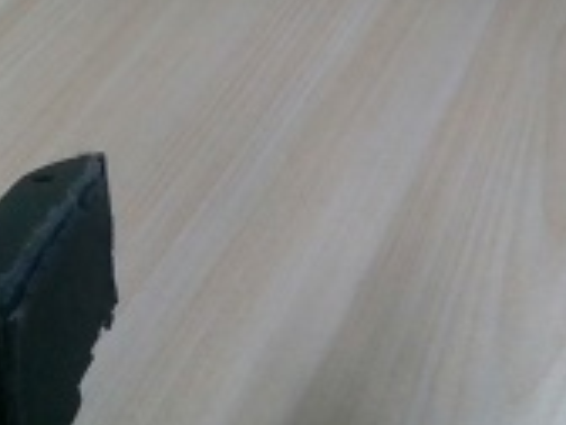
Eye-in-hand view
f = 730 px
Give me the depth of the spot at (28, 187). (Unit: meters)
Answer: approx. 0.090 meters
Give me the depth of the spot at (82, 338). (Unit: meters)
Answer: approx. 0.089 meters
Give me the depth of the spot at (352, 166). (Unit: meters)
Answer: approx. 0.181 meters
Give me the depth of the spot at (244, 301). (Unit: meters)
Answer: approx. 0.160 meters
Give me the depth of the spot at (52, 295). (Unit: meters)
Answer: approx. 0.078 meters
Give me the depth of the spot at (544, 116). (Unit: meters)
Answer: approx. 0.194 meters
